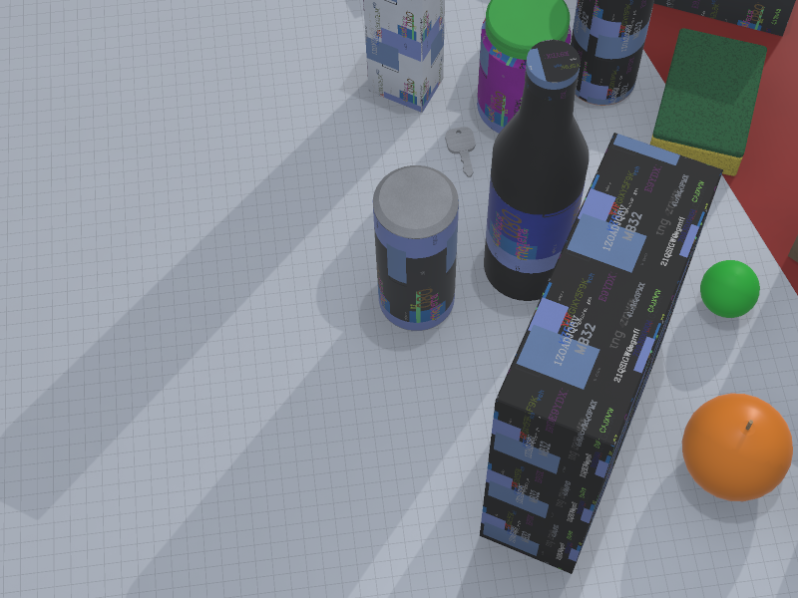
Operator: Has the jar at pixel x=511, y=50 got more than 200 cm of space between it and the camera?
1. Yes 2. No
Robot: 2
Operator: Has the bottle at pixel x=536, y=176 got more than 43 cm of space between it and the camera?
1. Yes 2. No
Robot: 1
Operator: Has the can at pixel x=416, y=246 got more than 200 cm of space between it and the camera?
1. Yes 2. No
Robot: 2
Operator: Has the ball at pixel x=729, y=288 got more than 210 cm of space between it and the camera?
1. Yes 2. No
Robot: 2
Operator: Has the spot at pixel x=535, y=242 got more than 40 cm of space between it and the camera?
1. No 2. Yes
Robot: 2
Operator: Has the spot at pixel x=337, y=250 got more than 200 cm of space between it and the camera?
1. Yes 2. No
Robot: 2
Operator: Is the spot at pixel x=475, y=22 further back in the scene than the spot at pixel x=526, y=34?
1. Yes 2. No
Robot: 1
